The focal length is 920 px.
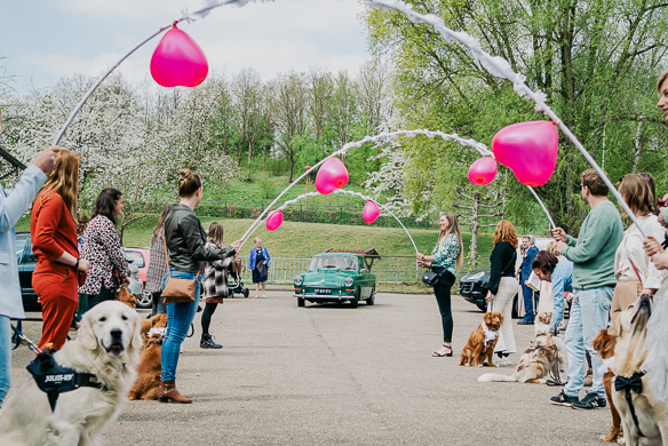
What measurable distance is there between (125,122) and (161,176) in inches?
160

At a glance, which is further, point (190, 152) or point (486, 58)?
point (190, 152)

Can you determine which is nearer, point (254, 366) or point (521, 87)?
point (521, 87)

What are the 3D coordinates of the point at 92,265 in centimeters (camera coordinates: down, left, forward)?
(42, 233, 882)

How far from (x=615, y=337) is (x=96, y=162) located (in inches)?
1964

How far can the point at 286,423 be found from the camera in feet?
25.0

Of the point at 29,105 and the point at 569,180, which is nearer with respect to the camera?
the point at 569,180

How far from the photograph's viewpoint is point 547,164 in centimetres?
1105

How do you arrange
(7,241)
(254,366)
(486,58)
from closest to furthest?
(7,241) < (486,58) < (254,366)

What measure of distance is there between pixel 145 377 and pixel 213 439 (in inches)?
86.2

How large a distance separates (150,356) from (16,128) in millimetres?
44949

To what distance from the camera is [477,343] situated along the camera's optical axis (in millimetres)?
12850

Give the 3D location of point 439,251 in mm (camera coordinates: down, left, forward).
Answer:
(419, -1554, 13474)

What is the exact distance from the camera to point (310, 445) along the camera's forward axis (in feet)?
21.8

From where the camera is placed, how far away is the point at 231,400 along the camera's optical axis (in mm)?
8971

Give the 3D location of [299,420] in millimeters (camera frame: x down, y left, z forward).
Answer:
(1705, 301, 7819)

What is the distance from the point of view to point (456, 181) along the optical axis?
31601 millimetres

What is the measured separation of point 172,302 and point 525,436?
11.7 ft

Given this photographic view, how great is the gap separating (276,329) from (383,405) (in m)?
10.5

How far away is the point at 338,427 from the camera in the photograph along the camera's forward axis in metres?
7.51

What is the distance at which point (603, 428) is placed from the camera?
7706mm

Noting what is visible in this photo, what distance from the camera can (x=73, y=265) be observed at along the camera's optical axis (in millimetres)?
7295

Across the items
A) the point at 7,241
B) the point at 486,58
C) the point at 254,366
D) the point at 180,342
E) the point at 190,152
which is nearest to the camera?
the point at 7,241
